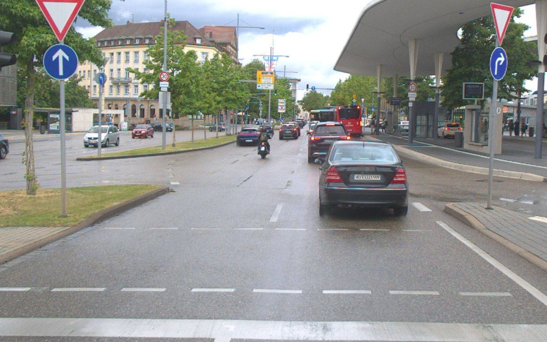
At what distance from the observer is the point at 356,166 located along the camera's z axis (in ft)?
36.2

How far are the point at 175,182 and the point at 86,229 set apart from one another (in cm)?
870

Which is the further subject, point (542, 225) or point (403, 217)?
point (403, 217)

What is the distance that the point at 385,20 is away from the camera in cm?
3902

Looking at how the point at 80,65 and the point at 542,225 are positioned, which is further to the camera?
the point at 80,65

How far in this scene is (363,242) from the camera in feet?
29.7

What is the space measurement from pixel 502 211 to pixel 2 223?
8.70 metres

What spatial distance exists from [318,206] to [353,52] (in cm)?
4895

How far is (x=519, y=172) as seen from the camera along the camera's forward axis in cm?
2034

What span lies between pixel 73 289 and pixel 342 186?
5.60 m

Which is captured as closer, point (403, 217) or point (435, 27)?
point (403, 217)

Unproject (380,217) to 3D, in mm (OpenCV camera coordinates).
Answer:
(1938, 798, 11497)

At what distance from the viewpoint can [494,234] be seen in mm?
9527

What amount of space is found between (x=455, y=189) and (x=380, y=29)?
2831 centimetres

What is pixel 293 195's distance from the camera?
1520cm

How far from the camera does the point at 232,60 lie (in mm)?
67513

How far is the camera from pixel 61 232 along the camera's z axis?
979cm

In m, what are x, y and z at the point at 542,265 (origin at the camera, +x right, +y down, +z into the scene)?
(3.14, 1.05, 7.39)

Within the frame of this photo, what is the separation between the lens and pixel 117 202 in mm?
12989

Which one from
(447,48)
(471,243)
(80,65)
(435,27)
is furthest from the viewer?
(447,48)

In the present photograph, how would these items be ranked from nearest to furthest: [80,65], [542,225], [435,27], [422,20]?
[542,225], [80,65], [422,20], [435,27]

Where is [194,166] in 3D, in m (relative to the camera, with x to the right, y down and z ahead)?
(-3.26, -0.21, 26.70)

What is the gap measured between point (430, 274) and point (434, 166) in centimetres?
1832
